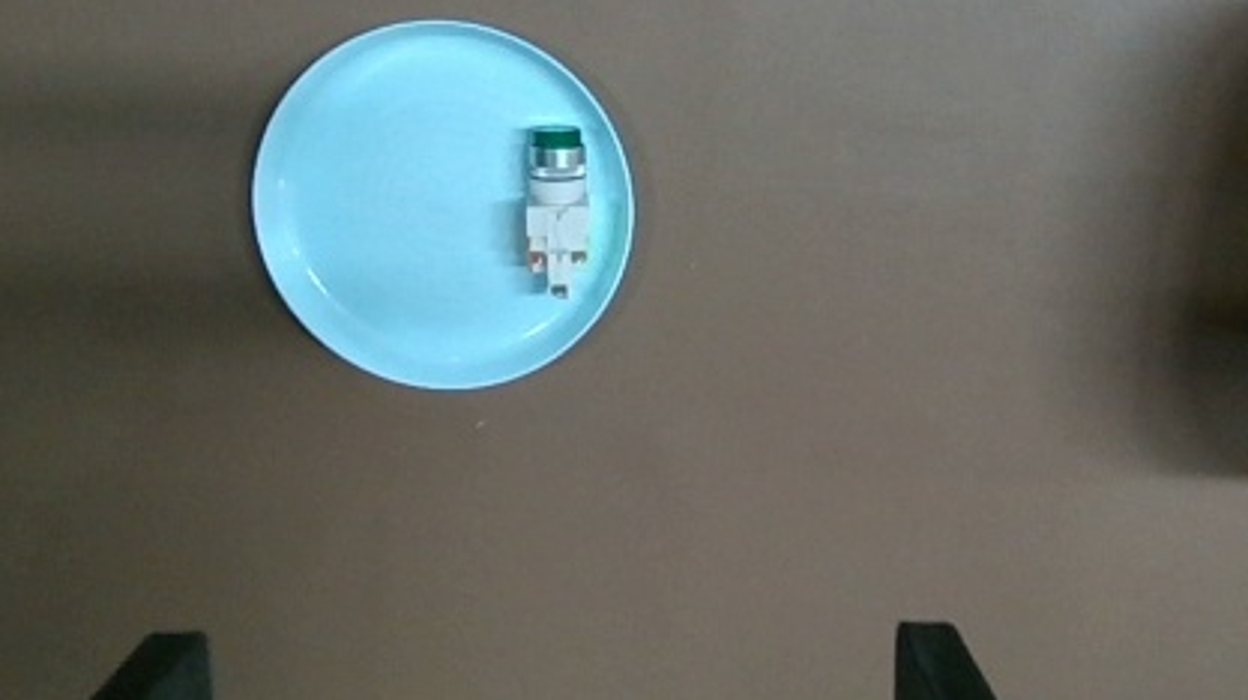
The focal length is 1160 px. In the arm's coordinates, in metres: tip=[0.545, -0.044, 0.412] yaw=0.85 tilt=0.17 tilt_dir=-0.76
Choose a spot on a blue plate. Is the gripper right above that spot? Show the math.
Blue plate: at (369, 246)
Where the gripper would land: (615, 128)
Error right in the image ≈ -0.126 m
Error up in the image ≈ -0.060 m
Image right, in the arm's axes = (cos(yaw), sin(yaw)) = (cos(0.85), sin(0.85)) = (0.660, 0.751)
Image up, in the arm's axes = (-sin(yaw), cos(yaw)) = (-0.751, 0.660)
Move = error right × image right + error up × image up = -0.126 × (0.660, 0.751) + (-0.060) × (-0.751, 0.660) = (-0.038, -0.134) m
Goal = tip + move = (0.545, -0.044) + (-0.038, -0.134) = (0.507, -0.178) m
Length of the move = √((-0.038)² + (-0.134)²) = 0.139 m
Lined up (within 0.02 m)? 0.139 ≥ 0.02, so no
